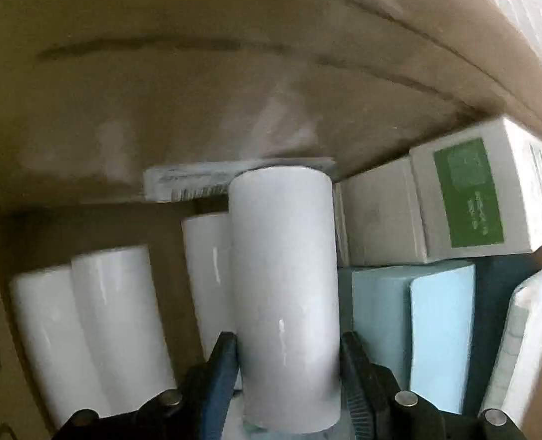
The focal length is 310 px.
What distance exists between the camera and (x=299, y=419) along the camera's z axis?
0.331ft

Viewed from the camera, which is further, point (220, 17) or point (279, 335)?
point (279, 335)

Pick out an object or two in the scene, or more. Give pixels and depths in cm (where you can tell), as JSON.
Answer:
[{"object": "white roll", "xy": [282, 299], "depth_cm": 11.0}, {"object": "cardboard box", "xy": [250, 94]}]

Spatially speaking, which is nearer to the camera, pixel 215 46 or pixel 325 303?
pixel 215 46

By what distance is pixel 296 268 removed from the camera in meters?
0.113

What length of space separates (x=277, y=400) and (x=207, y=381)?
3.3 centimetres

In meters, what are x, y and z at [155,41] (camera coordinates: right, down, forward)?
(-0.027, -0.042, 0.059)

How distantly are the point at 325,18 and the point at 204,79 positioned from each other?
3.7 cm

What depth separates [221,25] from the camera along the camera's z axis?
5.9 centimetres

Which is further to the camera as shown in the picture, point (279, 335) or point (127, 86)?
point (279, 335)

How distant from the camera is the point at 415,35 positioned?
67 millimetres

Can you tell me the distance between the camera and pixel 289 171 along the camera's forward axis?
11.9cm

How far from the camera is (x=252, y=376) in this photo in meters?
0.111

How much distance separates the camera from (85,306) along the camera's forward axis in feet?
0.485

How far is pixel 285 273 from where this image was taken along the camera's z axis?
4.42 inches

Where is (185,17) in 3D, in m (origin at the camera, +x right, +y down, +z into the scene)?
(-0.019, -0.044, 0.054)

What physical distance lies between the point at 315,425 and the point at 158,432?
0.068 m
